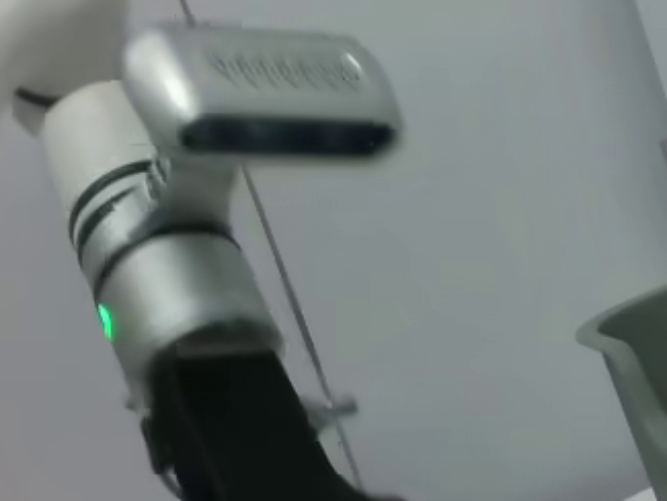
From the viewpoint of this photo, the surface at [663, 272] is 35.1 in away.
The picture puts the surface at [25, 3] at a depth of 23.2 in.
Relative to the camera, the surface at [577, 249] sits at a depth of 34.6 in.
A straight line from the surface at [663, 272] to the surface at [113, 274] would be 20.0 in long.
